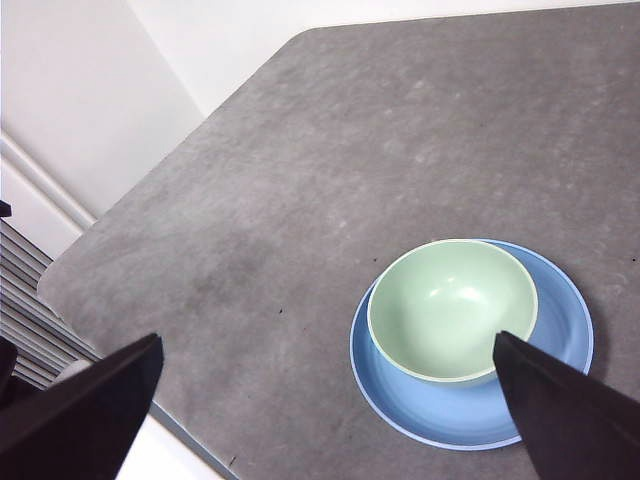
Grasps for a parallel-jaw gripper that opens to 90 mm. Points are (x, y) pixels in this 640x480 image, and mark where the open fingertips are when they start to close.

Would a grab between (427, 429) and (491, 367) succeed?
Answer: No

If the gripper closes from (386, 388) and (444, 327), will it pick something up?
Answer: Yes

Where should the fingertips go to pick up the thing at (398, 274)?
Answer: [[368, 344], [454, 317]]

